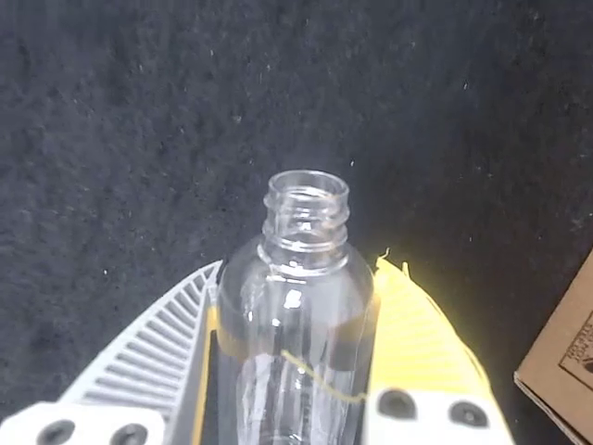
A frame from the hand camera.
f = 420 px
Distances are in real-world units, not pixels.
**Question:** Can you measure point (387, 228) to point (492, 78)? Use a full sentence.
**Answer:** Point (387, 228) and point (492, 78) sit about 6.2 centimeters from each other.

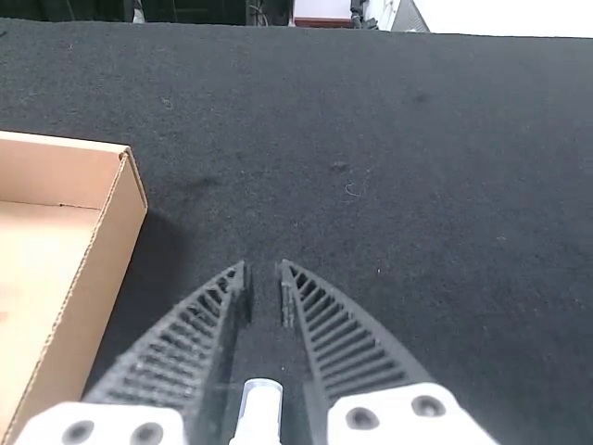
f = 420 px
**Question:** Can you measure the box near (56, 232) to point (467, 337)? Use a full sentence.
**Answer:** The box near (56, 232) and point (467, 337) sit about 23.2 centimeters from each other.

